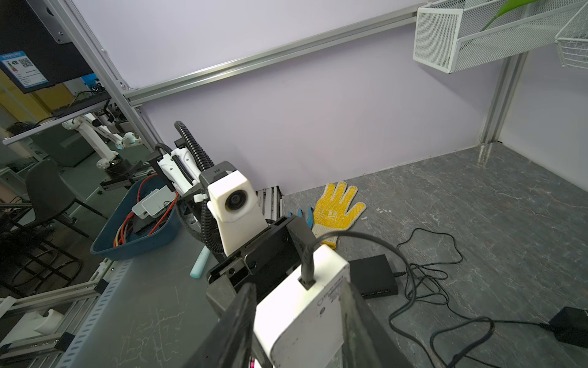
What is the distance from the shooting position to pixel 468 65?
41.7 centimetres

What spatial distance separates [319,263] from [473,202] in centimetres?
55.0

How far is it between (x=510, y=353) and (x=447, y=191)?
0.333 meters

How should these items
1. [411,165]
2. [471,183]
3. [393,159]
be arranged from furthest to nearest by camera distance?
[393,159] → [411,165] → [471,183]

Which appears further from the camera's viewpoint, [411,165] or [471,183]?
[411,165]

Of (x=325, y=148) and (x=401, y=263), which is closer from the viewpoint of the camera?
(x=401, y=263)

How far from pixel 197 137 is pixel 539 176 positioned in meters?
0.918

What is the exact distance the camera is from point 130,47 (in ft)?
1.605

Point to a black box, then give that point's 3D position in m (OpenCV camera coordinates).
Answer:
(372, 278), at (0.147, 0.184, 0.401)

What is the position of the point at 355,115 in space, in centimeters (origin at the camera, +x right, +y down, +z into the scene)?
(17.5, -17.3, 62.1)

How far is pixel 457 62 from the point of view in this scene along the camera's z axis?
0.411 m

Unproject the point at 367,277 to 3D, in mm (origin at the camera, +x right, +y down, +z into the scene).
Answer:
(138, 185, 405)

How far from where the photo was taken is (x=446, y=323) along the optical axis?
346mm

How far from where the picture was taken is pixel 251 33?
0.487 meters

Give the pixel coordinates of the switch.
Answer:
[305,312]

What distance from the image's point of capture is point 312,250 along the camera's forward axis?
0.130 meters

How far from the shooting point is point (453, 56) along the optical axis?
0.404 metres

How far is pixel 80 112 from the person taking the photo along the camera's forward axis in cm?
62.0

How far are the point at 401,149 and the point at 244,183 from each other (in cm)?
66.4
